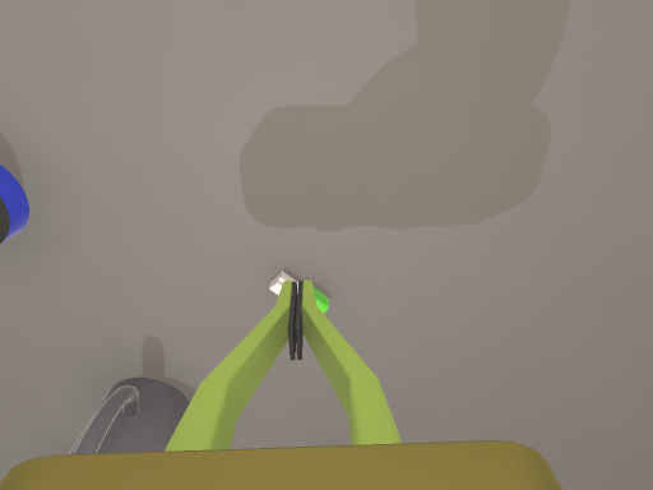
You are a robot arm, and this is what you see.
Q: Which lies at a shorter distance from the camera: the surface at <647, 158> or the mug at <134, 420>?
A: The surface at <647, 158> is nearer.
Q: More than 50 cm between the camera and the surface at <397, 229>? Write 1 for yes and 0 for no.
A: 0
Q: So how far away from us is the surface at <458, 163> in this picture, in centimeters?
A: I'd say 20.0 cm.
